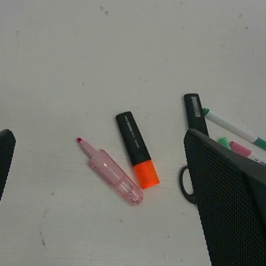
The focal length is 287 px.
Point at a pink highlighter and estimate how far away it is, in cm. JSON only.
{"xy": [113, 169], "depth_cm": 36.4}
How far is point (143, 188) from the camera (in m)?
0.368
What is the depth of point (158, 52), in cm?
45.5
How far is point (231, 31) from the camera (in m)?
0.504
